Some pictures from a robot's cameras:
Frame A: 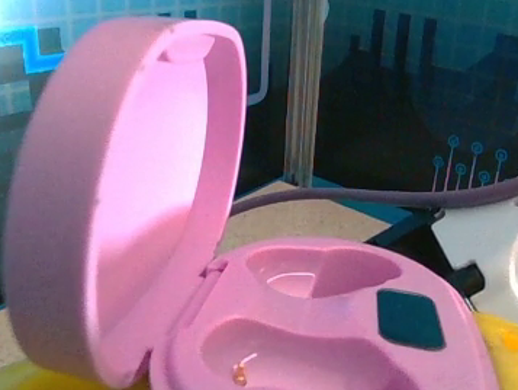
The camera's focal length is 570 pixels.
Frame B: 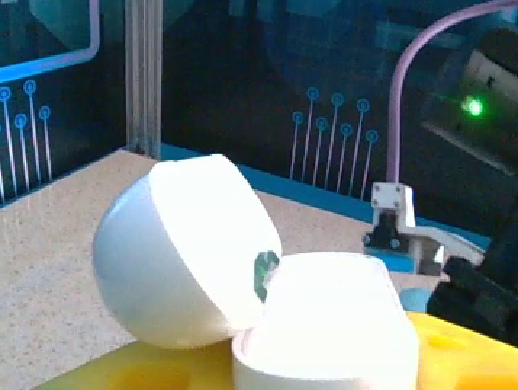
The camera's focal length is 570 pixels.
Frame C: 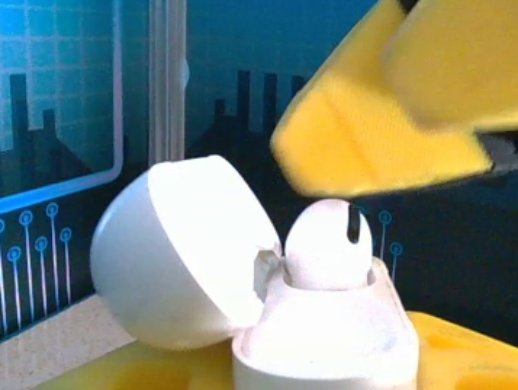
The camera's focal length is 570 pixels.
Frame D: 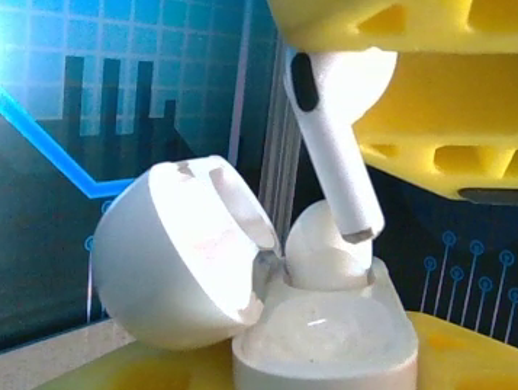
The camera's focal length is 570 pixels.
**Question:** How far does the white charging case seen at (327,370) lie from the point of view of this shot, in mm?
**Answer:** It's roughly 57 mm from the lens.

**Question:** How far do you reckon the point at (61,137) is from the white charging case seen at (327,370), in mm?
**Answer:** About 599 mm apart.

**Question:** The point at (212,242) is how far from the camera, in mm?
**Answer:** Maybe 66 mm.

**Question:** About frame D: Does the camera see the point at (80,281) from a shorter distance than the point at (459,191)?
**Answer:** nope

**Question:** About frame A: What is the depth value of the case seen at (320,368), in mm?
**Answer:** About 69 mm from the camera.

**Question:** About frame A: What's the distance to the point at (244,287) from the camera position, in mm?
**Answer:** The camera is 79 mm from the point at (244,287).

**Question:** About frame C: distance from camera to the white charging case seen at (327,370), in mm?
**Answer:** The camera is 57 mm from the white charging case seen at (327,370).

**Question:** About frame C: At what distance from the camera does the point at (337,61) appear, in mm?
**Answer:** About 141 mm from the camera.

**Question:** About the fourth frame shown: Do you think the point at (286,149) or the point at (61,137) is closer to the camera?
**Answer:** The point at (61,137) is closest.

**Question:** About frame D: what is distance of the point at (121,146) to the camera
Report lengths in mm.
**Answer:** 664 mm, roughly.

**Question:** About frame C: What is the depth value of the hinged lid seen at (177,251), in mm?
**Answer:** Estimated at 58 mm.

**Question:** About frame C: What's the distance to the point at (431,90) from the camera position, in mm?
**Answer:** It's roughly 79 mm from the lens.

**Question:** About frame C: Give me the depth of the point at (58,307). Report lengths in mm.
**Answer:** Looks like 778 mm.

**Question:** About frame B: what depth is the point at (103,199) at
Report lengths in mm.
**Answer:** 725 mm or so.

